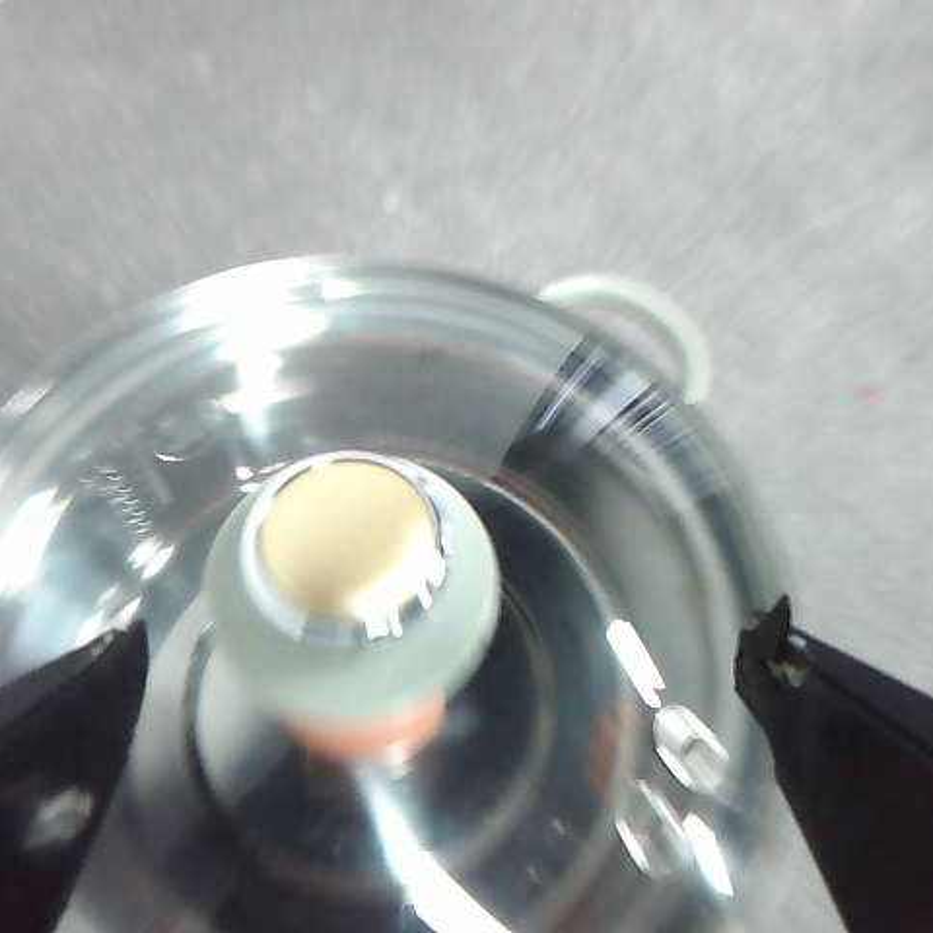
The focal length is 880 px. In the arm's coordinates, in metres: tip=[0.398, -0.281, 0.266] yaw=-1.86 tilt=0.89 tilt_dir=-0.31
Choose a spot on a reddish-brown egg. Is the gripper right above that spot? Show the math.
Reddish-brown egg: pixel (364, 731)
Where the gripper would land: (435, 861)
Gap right in the image ≈ -0.018 m
Gap up in the image ≈ 0.008 m
Image right, in the arm's axes = (cos(yaw), sin(yaw)) = (cos(-1.86), sin(-1.86)) = (-0.285, -0.958)
Image up, in the arm's axes = (-sin(yaw), cos(yaw)) = (0.958, -0.285)
Move = gap right × image right + gap up × image up = -0.018 × (-0.285, -0.958) + 0.008 × (0.958, -0.285) = (0.013, 0.015) m
Target = tip + move = (0.398, -0.281) + (0.013, 0.015) = (0.411, -0.266) m
Length of the move = √(0.013² + 0.015²) = 0.01985 m
Lined up (within 0.02 m)? 0.01985 < 0.02, so yes
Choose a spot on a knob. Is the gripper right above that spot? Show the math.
Knob: pixel (352, 570)
Where the gripper would land: (435, 861)
Gap right in the image ≈ -0.019 m
Gap up in the image ≈ 0.034 m
Image right, in the arm's axes = (cos(yaw), sin(yaw)) = (cos(-1.86), sin(-1.86)) = (-0.285, -0.958)
Image up, in the arm's axes = (-sin(yaw), cos(yaw)) = (0.958, -0.285)
Move = gap right × image right + gap up × image up = -0.019 × (-0.285, -0.958) + 0.034 × (0.958, -0.285) = (0.038, 0.009) m
Target = tip + move = (0.398, -0.281) + (0.038, 0.009) = (0.436, -0.272) m
Length of the move = √(0.038² + 0.009²) = 0.039 m
Lined up (within 0.02 m)? 0.039 ≥ 0.02, so no
